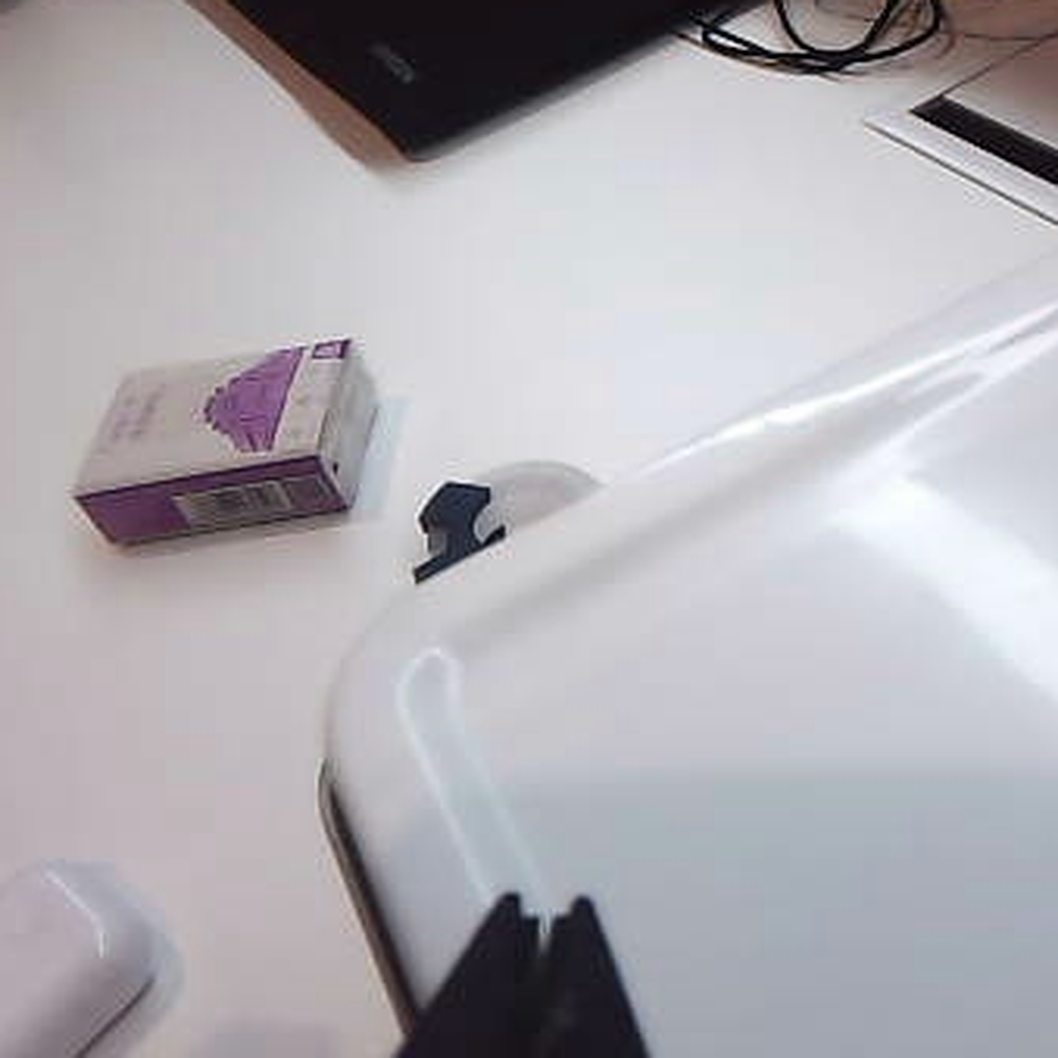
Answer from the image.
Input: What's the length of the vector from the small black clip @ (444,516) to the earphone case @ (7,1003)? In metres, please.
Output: approx 0.147 metres
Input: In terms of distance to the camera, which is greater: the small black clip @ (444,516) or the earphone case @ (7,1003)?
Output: The small black clip lies farther out.
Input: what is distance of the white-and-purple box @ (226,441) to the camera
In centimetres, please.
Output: The camera is 40.9 centimetres from the white-and-purple box @ (226,441).
